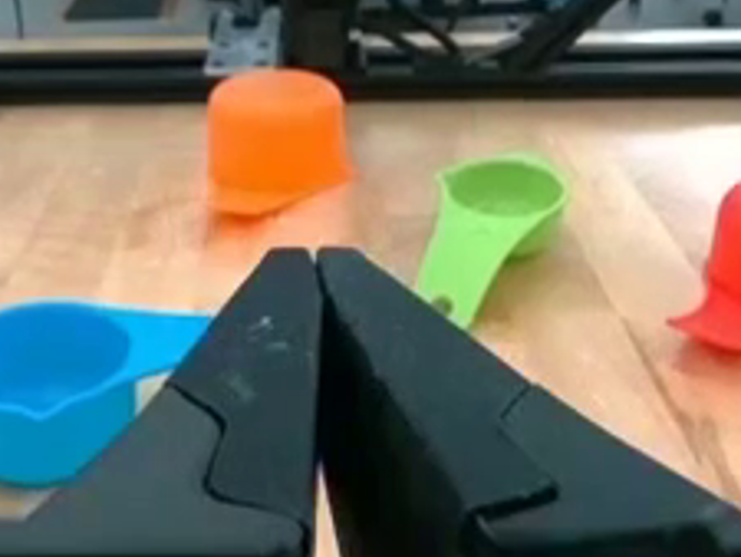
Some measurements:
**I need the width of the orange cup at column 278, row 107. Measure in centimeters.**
Approx. 7.7 centimetres

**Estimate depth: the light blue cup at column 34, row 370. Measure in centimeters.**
Approx. 41.1 centimetres

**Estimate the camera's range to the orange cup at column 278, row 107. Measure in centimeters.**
Approx. 59.1 centimetres

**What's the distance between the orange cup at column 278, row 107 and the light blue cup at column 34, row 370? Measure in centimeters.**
Approx. 23.3 centimetres

